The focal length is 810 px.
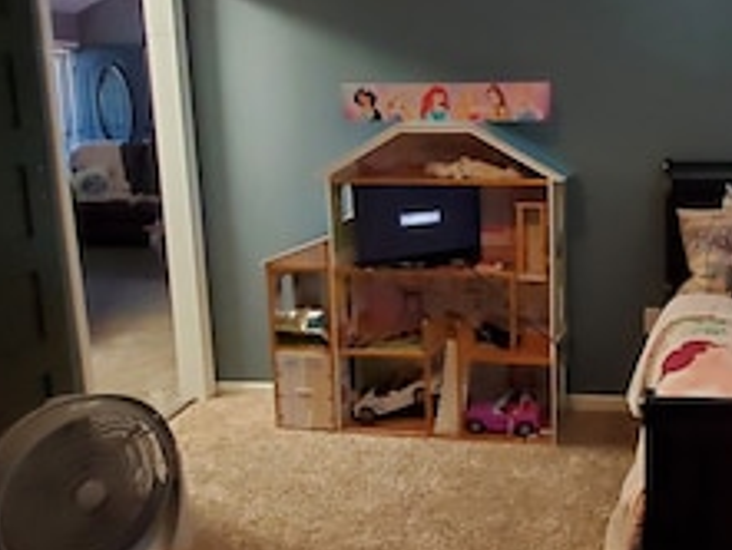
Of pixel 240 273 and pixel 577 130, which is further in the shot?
pixel 240 273

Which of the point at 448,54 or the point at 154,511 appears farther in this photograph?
the point at 448,54

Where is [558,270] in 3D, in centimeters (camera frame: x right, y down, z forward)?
(77, -2, 313)

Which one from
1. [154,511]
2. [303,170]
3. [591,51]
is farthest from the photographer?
[303,170]

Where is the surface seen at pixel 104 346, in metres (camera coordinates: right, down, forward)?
(-1.31, 0.36, 4.86)

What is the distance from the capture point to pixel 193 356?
3870mm

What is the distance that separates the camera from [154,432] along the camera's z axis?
2543 millimetres

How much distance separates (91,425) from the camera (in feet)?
7.97

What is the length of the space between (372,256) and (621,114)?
1.13 m

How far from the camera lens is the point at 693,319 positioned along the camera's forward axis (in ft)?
7.90

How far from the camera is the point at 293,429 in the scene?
345 centimetres

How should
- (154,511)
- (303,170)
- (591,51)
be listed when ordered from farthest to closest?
(303,170), (591,51), (154,511)

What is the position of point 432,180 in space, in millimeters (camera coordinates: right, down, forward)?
(276, -365, 3117)

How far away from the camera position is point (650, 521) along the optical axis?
4.96 ft

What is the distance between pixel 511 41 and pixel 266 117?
1.11 m

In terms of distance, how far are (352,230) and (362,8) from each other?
3.01 feet

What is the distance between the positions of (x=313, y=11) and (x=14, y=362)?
1687mm

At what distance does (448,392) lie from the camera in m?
3.23

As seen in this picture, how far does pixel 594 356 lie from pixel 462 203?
866 millimetres

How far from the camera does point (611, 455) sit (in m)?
2.91

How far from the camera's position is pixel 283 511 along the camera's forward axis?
2.81 meters

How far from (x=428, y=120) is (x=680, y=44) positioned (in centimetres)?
104

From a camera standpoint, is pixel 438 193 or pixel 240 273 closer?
pixel 438 193
